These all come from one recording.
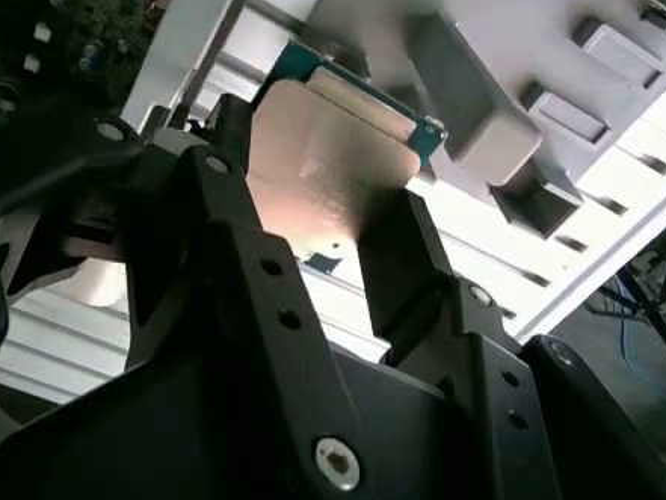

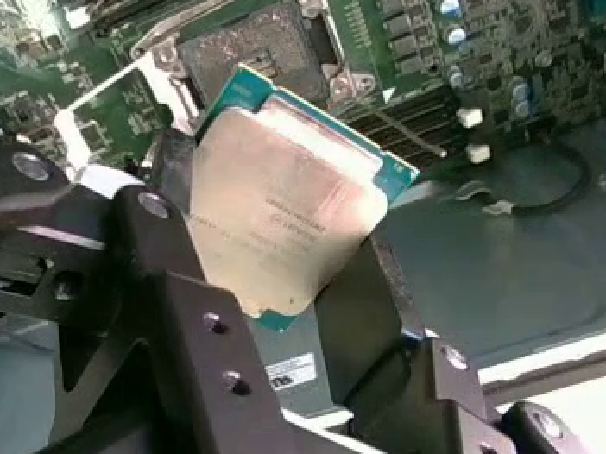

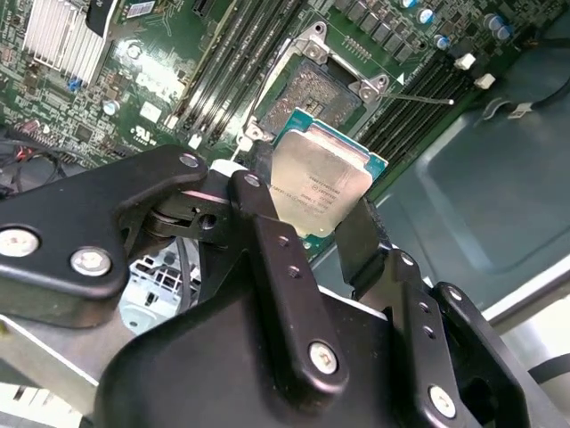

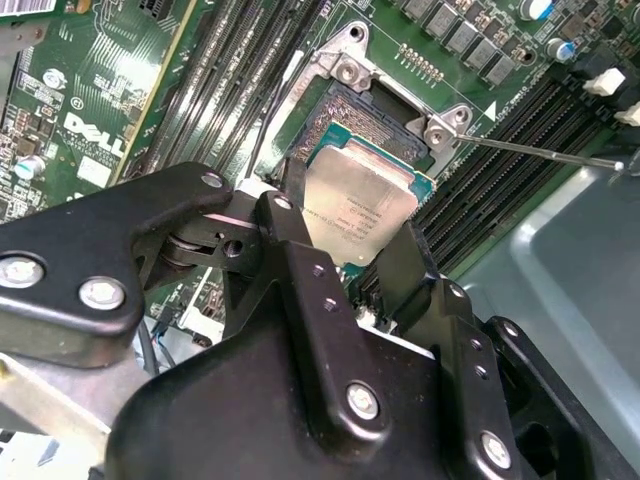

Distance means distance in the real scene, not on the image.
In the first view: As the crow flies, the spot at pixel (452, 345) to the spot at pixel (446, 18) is 0.291m.
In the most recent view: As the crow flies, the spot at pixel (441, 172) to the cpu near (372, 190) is 0.056m.
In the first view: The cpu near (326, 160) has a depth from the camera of 0.145m.
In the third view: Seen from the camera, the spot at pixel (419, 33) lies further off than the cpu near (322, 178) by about 0.082m.
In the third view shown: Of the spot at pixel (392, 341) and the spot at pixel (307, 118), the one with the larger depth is the spot at pixel (307, 118).
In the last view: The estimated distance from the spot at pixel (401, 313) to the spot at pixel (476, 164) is 0.085m.
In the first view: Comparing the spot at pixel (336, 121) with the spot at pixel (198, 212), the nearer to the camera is the spot at pixel (198, 212).
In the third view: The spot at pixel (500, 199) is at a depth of 0.196m.
